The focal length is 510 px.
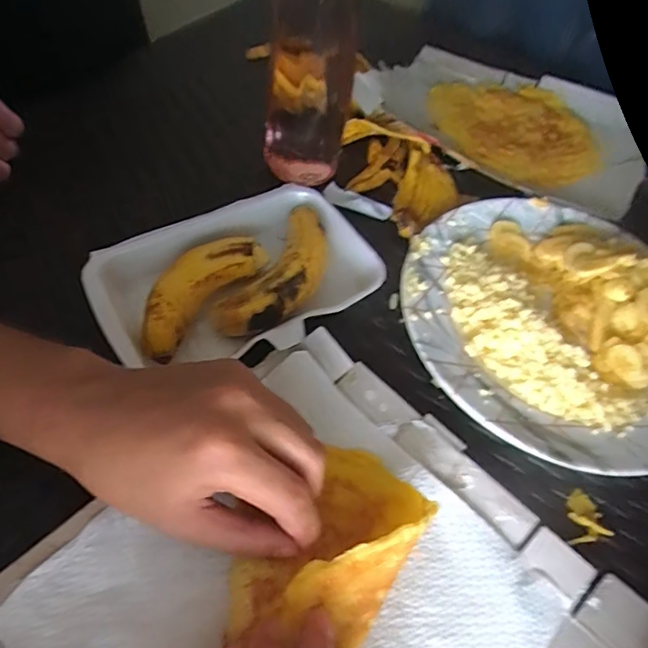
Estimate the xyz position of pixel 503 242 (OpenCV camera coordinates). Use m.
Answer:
(0.137, -0.062, 0.391)

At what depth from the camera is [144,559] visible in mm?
253

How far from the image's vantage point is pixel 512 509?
0.286 metres

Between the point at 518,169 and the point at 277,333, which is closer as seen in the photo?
the point at 277,333

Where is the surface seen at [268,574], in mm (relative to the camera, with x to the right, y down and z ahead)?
(-26, 118, 241)

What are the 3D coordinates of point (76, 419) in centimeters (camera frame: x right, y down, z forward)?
(-11.0, 4.2, 22.6)

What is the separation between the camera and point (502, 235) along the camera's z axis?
0.392 meters

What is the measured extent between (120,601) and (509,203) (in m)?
0.373

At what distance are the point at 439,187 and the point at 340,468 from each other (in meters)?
0.254

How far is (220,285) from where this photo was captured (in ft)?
1.098

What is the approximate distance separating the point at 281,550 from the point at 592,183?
41.1 centimetres

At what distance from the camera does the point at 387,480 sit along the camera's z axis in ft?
0.933

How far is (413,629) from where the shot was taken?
0.251 m

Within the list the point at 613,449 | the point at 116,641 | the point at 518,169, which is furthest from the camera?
the point at 518,169

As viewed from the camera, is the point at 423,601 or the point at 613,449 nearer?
the point at 423,601

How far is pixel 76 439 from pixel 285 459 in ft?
0.299

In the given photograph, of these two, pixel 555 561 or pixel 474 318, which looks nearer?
pixel 555 561

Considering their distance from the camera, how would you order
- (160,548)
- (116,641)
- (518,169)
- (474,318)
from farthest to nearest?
(518,169) > (474,318) > (160,548) > (116,641)

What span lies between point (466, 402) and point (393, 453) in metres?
0.053

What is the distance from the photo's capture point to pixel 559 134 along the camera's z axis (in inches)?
19.42

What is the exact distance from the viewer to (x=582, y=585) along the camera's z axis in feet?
0.878

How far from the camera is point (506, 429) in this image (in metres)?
0.298

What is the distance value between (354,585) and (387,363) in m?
0.151
